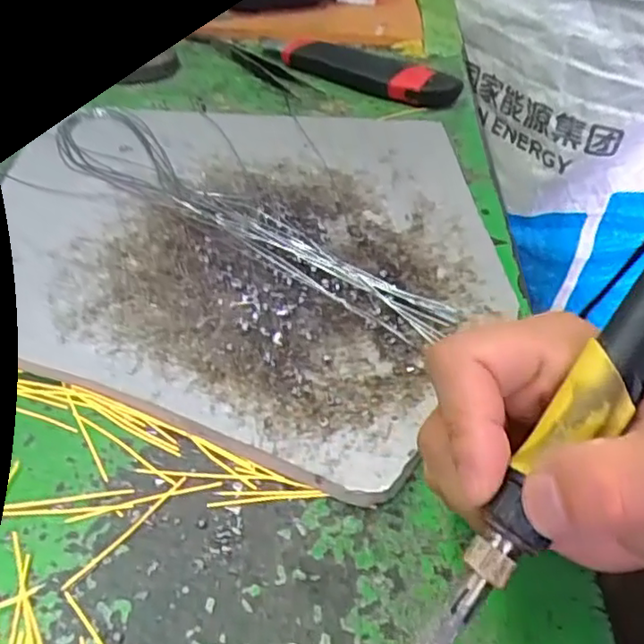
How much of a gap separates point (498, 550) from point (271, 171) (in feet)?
0.88

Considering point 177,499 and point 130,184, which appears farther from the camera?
point 130,184

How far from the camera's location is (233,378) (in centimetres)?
26.2

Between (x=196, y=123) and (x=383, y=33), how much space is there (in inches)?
9.60

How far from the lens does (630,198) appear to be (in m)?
0.62

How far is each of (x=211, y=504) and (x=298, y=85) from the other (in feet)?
1.19

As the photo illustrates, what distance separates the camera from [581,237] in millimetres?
649

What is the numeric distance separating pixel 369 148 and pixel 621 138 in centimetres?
26.1

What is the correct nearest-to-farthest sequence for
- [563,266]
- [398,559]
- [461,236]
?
[398,559] → [461,236] → [563,266]

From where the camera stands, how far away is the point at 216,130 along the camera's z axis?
0.41 meters

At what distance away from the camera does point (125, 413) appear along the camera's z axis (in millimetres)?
256

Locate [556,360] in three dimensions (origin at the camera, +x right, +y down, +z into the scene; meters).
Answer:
(0.065, 0.011, 0.183)

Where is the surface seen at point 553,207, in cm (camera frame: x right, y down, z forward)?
(22.1, -10.9, 63.3)

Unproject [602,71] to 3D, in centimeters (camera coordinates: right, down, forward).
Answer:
(22.4, -20.1, 52.8)

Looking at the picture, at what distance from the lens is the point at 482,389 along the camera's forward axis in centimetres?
17.7

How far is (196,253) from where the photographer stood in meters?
0.32

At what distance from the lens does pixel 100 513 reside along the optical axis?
22.6 cm

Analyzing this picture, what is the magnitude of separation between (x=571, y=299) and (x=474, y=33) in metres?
0.28

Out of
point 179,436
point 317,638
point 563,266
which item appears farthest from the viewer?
point 563,266

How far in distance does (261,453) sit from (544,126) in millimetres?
460

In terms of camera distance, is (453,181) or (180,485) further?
(453,181)

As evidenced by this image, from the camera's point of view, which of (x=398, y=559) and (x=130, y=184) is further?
(x=130, y=184)

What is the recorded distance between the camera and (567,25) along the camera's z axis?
0.53m
